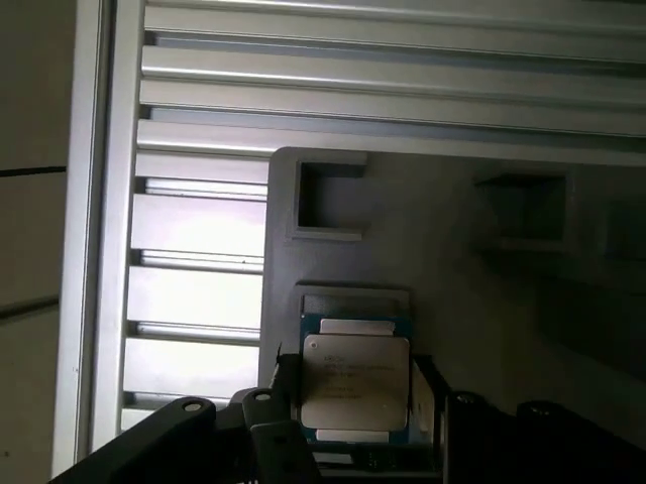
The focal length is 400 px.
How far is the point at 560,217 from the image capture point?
0.17 meters

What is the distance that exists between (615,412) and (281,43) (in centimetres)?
26.9

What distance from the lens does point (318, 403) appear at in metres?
0.16

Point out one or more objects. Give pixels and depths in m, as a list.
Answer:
- cpu (355, 381): 0.156 m

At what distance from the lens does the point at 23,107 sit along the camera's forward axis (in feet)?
3.41

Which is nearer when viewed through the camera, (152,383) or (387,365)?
(387,365)

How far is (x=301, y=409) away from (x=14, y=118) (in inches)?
49.62

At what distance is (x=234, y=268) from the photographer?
0.714 feet

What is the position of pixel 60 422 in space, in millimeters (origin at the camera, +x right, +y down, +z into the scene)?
(-145, 97, 217)

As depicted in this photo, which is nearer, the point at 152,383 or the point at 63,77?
the point at 152,383

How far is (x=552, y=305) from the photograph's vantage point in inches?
7.85

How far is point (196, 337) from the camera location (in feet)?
0.72

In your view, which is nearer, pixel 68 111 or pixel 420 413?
pixel 420 413

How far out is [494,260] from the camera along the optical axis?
210mm

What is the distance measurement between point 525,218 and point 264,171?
140mm

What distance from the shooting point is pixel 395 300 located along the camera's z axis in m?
0.20

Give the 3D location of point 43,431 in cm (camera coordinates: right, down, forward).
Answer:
(-75.8, 49.9, 106.7)
